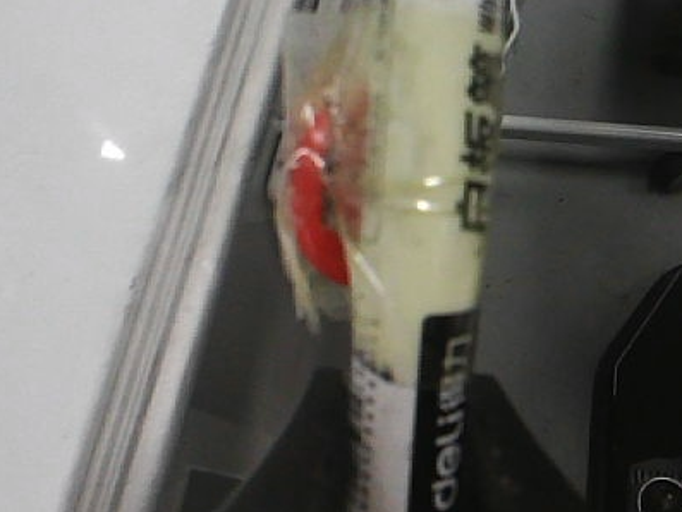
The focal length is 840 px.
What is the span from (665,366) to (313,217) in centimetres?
86.8

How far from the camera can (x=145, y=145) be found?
0.709ft

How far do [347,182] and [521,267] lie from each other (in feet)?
3.356

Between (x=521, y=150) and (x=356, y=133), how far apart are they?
1086 millimetres

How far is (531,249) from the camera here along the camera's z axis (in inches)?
43.35

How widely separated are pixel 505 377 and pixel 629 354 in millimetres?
184

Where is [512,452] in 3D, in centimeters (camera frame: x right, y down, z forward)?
(1.9, 2.1, 9.2)

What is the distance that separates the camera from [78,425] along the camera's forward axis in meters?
0.200

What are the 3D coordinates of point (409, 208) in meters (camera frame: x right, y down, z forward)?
(0.008, -0.005, 0.096)

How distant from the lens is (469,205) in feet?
0.320

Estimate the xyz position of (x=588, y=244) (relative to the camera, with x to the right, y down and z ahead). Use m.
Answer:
(0.322, -0.014, 1.085)

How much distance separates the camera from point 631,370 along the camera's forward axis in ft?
2.985

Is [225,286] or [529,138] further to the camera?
[529,138]

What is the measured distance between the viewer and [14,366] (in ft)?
0.640

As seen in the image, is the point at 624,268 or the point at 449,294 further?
the point at 624,268

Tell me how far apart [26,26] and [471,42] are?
0.147m

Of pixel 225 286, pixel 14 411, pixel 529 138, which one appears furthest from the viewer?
pixel 529 138

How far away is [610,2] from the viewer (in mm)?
1181

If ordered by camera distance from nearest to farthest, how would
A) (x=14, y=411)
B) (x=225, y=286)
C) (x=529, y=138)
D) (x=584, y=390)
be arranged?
1. (x=14, y=411)
2. (x=225, y=286)
3. (x=584, y=390)
4. (x=529, y=138)

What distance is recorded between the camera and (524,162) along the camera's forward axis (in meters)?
1.143

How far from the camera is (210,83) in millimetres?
226

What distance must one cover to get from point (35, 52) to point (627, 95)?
105.3 cm
